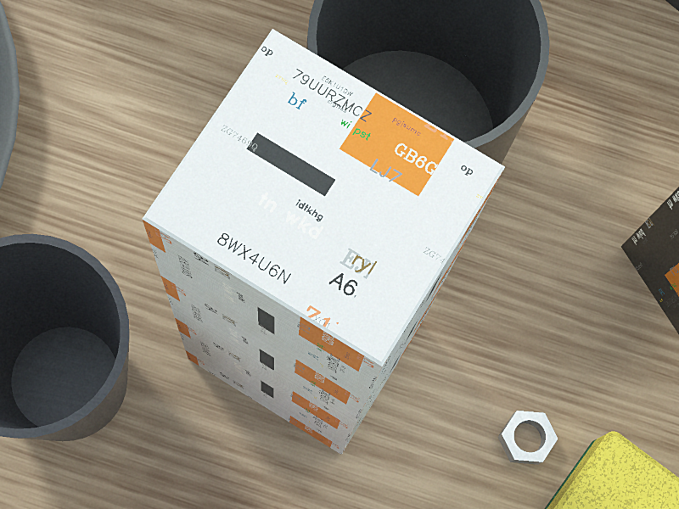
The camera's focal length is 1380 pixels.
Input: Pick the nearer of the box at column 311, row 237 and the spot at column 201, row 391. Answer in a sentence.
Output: I'd say the box at column 311, row 237.
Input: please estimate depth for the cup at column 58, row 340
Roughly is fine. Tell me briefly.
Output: Maybe 55 centimetres.
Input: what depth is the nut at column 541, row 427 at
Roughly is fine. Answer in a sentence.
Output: It's about 54 centimetres away.
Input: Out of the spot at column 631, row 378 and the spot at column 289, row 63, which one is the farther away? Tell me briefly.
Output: Farther: the spot at column 631, row 378
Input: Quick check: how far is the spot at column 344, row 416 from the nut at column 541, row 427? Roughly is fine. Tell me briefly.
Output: Just about 12 centimetres.
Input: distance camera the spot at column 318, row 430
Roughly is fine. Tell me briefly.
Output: 52 centimetres from the camera.
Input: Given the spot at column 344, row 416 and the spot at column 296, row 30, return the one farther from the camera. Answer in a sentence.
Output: The spot at column 296, row 30 is the farther one.
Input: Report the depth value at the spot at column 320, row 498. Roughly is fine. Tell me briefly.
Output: 54 centimetres or so.
